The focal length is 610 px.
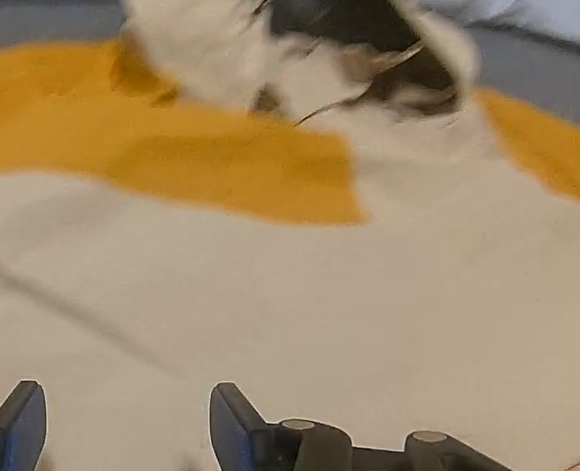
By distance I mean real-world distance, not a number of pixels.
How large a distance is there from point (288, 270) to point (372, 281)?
4.3 centimetres

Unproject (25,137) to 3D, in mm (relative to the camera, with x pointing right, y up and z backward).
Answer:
(-127, 49, -271)

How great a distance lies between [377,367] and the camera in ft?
0.851

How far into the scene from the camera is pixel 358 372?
255 mm

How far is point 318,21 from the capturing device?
41.8 cm

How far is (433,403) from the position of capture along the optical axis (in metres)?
0.258

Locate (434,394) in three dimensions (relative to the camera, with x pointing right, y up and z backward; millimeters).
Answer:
(68, -70, -261)

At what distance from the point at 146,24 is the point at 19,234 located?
5.87 inches

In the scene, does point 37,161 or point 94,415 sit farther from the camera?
point 37,161

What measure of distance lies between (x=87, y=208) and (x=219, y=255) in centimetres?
6.3

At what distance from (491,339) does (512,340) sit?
0.014m

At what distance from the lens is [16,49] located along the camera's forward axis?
33.7 centimetres

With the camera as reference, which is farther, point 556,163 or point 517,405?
point 556,163

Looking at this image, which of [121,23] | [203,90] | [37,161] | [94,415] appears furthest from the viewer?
[121,23]

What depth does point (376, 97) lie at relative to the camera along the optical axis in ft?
1.347

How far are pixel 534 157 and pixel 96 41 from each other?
339 millimetres

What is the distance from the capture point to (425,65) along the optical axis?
1.286 ft

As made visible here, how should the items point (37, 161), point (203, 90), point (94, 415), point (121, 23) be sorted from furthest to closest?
1. point (121, 23)
2. point (203, 90)
3. point (37, 161)
4. point (94, 415)

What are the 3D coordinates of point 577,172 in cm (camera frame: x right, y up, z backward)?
(23.8, 5.0, -45.1)

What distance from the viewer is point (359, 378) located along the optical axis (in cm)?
25.3

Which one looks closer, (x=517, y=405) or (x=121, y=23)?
(x=517, y=405)

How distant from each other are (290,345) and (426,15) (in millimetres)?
254

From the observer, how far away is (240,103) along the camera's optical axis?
1.100 ft
